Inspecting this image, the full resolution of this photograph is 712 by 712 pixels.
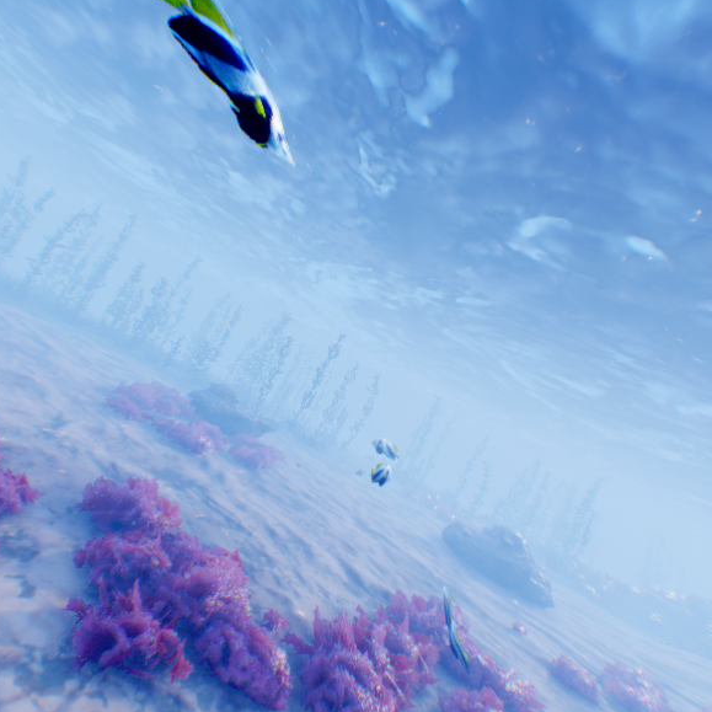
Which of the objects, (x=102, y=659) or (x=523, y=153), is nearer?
(x=102, y=659)

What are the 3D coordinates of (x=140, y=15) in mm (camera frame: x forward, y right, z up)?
(14508, -7951, 12561)

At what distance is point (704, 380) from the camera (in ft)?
63.1

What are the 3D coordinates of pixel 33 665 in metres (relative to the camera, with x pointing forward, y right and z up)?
(3.60, -3.03, -2.91)

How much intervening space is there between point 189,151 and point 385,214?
13380mm

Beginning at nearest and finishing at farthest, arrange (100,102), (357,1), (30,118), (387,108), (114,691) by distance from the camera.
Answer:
(114,691), (357,1), (387,108), (100,102), (30,118)

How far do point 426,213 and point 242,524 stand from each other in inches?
567

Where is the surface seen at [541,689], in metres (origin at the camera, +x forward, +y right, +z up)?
(8.88, 4.18, -7.52)

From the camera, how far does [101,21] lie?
15994 mm

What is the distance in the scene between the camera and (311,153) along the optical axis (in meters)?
17.4

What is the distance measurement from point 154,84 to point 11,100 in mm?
23327

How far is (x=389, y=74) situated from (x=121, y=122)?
839 inches

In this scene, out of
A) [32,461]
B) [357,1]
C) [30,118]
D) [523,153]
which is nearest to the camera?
[32,461]

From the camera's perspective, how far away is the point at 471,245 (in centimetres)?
1810

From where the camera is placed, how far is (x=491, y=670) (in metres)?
7.74

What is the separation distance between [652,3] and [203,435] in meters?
15.1

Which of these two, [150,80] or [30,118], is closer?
[150,80]

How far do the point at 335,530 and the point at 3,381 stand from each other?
995 cm

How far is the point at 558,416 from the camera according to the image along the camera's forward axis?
3923cm

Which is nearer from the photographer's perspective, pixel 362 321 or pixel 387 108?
pixel 387 108

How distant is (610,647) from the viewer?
15.4 metres

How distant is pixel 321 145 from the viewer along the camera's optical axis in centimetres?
1658

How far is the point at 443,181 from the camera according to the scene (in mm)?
14946
